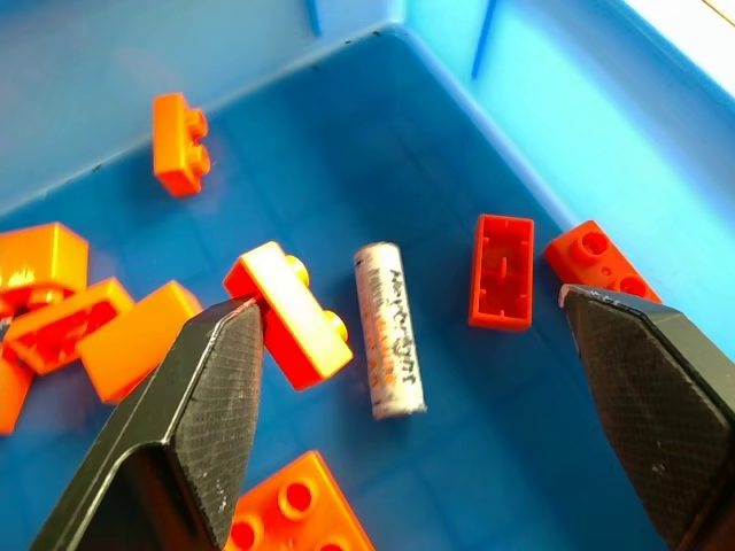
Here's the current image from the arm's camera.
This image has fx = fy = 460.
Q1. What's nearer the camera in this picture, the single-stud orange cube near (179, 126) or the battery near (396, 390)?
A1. The battery.

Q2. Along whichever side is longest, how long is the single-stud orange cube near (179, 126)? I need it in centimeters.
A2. Approximately 3.5 cm.

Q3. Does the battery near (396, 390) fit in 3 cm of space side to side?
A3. Yes.

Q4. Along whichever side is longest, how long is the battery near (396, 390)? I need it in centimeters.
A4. Approximately 4.9 cm.

